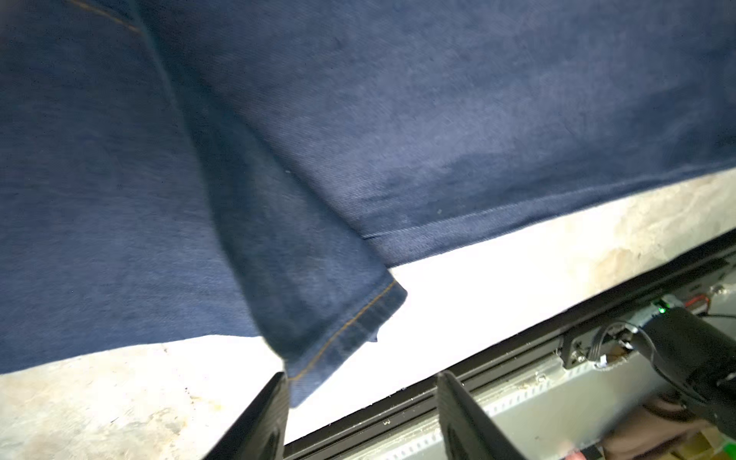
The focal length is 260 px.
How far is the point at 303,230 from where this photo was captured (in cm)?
14.2

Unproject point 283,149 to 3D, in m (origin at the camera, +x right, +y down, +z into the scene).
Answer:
(-0.038, -0.040, 0.126)

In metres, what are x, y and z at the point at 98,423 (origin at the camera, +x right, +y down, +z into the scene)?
(-0.193, 0.128, 0.188)

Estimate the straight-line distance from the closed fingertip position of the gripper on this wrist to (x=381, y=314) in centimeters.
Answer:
9.1

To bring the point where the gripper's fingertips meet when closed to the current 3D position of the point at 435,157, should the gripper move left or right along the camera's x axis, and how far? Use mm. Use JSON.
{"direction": "right", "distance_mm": 41}

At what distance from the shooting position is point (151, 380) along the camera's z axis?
180 mm

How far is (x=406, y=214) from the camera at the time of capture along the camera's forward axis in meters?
0.157

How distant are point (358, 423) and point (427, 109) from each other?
0.279m

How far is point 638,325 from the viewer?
0.278 meters

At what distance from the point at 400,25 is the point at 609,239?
0.816ft

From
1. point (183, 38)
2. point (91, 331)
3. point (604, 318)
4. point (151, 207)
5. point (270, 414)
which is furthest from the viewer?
point (604, 318)

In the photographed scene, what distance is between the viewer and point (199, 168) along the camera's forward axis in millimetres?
120

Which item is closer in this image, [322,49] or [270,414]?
[270,414]

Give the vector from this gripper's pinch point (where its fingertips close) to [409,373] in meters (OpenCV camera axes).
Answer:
(0.047, 0.075, 0.160)

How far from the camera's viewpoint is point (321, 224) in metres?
0.143

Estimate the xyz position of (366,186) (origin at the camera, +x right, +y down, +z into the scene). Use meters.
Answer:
(0.002, -0.026, 0.145)

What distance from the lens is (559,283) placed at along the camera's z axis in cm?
24.2

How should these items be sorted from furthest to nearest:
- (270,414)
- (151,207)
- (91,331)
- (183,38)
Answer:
(91,331) → (151,207) → (183,38) → (270,414)

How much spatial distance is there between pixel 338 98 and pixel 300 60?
21 mm

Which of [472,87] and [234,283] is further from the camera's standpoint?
[234,283]

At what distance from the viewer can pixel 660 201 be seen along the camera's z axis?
220 mm

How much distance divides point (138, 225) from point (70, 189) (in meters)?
0.026

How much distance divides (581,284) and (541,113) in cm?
19.2

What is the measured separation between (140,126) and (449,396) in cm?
15.3

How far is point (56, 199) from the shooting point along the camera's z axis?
4.37 inches

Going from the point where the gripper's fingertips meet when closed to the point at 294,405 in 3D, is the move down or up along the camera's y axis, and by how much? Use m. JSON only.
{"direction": "down", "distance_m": 0.062}

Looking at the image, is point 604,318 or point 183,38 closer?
point 183,38
